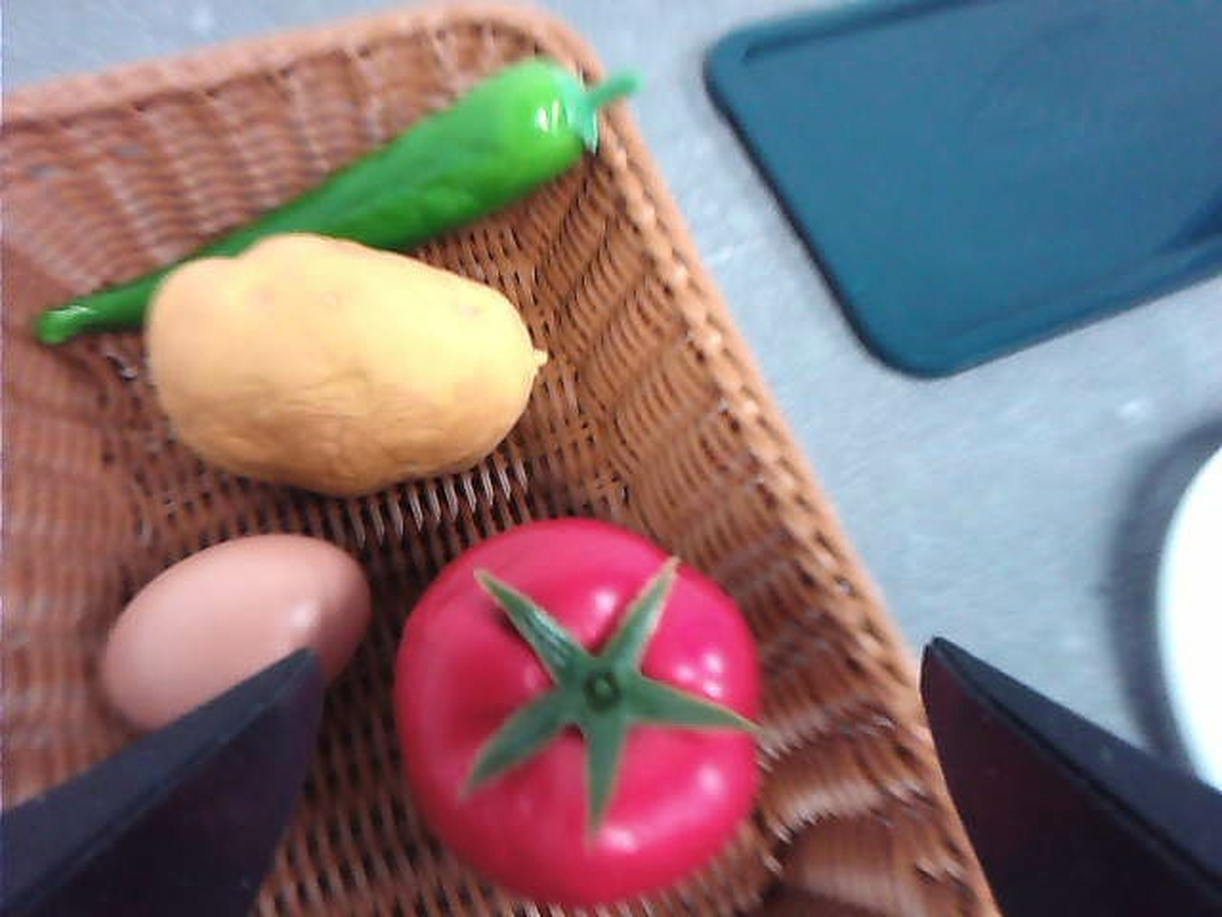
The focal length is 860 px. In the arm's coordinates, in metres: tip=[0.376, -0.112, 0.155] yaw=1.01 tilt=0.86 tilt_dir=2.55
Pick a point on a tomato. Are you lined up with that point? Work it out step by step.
Tomato: at (583, 713)
Spot straight below the gripper: (622, 734)
Error right in the picture ≈ -0.007 m
Error up in the picture ≈ 0.004 m
Picture right, in the arm's axes = (cos(yaw), sin(yaw)) = (cos(1.01), sin(1.01)) = (0.532, 0.847)
Picture up, in the arm's axes = (-sin(yaw), cos(yaw)) = (-0.847, 0.532)
Move = error right × picture right + error up × picture up = -0.007 × (0.532, 0.847) + 0.004 × (-0.847, 0.532) = (-0.007, -0.004) m
Target = tip + move = (0.376, -0.112) + (-0.007, -0.004) = (0.369, -0.116) m
Length of the move = √((-0.007)² + (-0.004)²) = 0.008 m
Lined up (within 0.02 m)? 0.008 < 0.02, so yes
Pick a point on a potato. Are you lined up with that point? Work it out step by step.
Potato: at (335, 362)
Spot straight below the gripper: (622, 734)
Error right in the picture ≈ -0.067 m
Error up in the picture ≈ 0.086 m
Picture right, in the arm's axes = (cos(yaw), sin(yaw)) = (cos(1.01), sin(1.01)) = (0.532, 0.847)
Picture up, in the arm's axes = (-sin(yaw), cos(yaw)) = (-0.847, 0.532)
Move = error right × picture right + error up × picture up = -0.067 × (0.532, 0.847) + 0.086 × (-0.847, 0.532) = (-0.108, -0.011) m
Target = tip + move = (0.376, -0.112) + (-0.108, -0.011) = (0.268, -0.123) m
Length of the move = √((-0.108)² + (-0.011)²) = 0.109 m
Lined up (within 0.02 m)? 0.109 ≥ 0.02, so no
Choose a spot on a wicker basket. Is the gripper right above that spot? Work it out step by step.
Wicker basket: at (755, 497)
Spot straight below the gripper: (622, 734)
Error right in the picture ≈ 0.034 m
Error up in the picture ≈ 0.061 m
Picture right, in the arm's axes = (cos(yaw), sin(yaw)) = (cos(1.01), sin(1.01)) = (0.532, 0.847)
Picture up, in the arm's axes = (-sin(yaw), cos(yaw)) = (-0.847, 0.532)
Move = error right × picture right + error up × picture up = 0.034 × (0.532, 0.847) + 0.061 × (-0.847, 0.532) = (-0.034, 0.061) m
Target = tip + move = (0.376, -0.112) + (-0.034, 0.061) = (0.342, -0.051) m
Length of the move = √((-0.034)² + 0.061²) = 0.070 m
Lined up (within 0.02 m)? 0.070 ≥ 0.02, so no
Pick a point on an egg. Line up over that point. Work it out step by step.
Egg: at (235, 623)
Spot straight below the gripper: (622, 734)
Error right in the picture ≈ -0.087 m
Error up in the picture ≈ 0.029 m
Picture right, in the arm's axes = (cos(yaw), sin(yaw)) = (cos(1.01), sin(1.01)) = (0.532, 0.847)
Picture up, in the arm's axes = (-sin(yaw), cos(yaw)) = (-0.847, 0.532)
Move = error right × picture right + error up × picture up = -0.087 × (0.532, 0.847) + 0.029 × (-0.847, 0.532) = (-0.071, -0.058) m
Target = tip + move = (0.376, -0.112) + (-0.071, -0.058) = (0.305, -0.170) m
Length of the move = √((-0.071)² + (-0.058)²) = 0.092 m
Lined up to begin with (within 0.02 m)? 0.092 ≥ 0.02, so no
